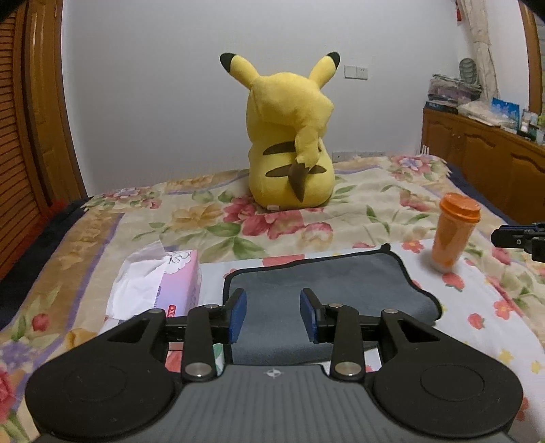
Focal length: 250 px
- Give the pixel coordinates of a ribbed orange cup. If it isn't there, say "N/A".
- x=453, y=235
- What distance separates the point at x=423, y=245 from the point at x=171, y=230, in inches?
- 23.6 in
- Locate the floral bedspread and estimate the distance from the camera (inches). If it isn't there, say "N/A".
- x=340, y=210, 25.4 in
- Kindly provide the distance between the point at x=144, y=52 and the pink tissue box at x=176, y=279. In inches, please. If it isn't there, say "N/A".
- 61.5 in
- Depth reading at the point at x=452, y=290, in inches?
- 14.1 in
